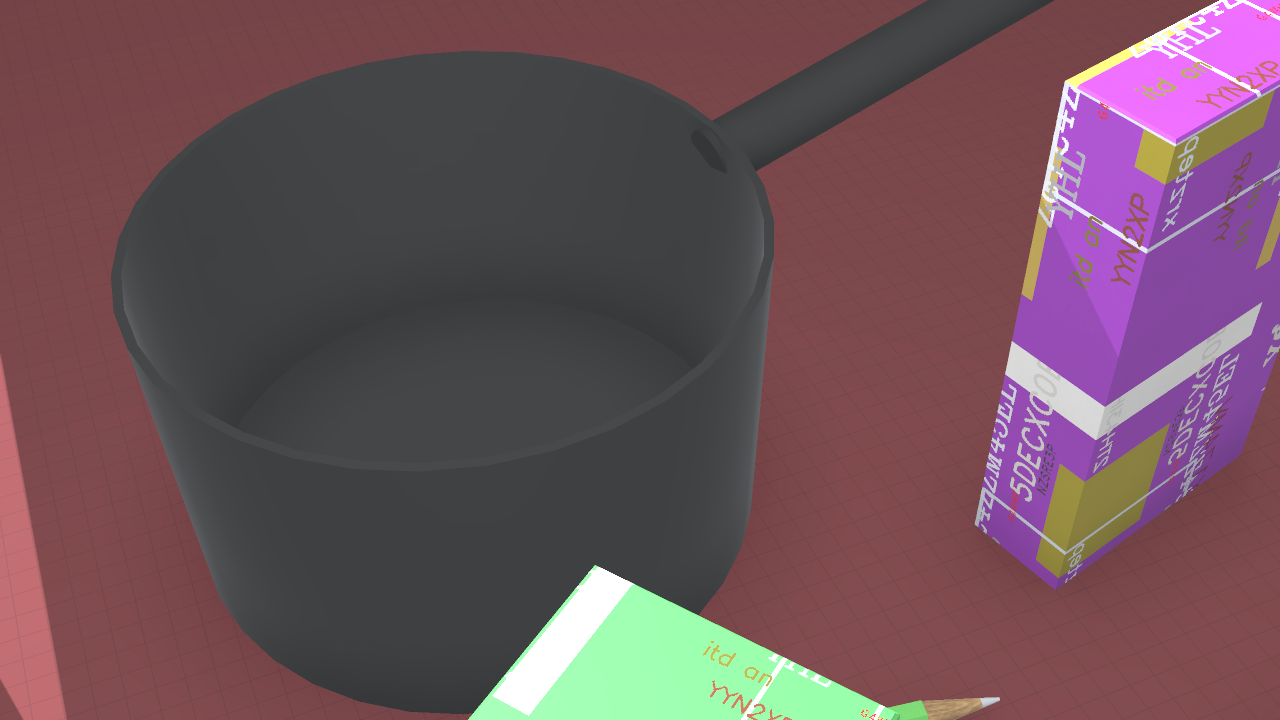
Quick one: depth of the box near [1143, 291] (millimeters)? Number only. 427
Find the distance between pixel [498, 478] and the camera. (Unit: millimeters) Number only. 408
So how far away from us is the pot near [469, 335] in this picture (millimeters)? Number only. 604
I need to know: is pixel [711, 326] over 300 millimetres from the camera? Write 1 for yes and 0 for no. 1
How far does the camera sit from pixel [178, 373] (millimeters)? Number only. 517
Measure the box near [1143, 291] to the pot near [469, 335], straight line. (Unit: millimeters) Number only. 271
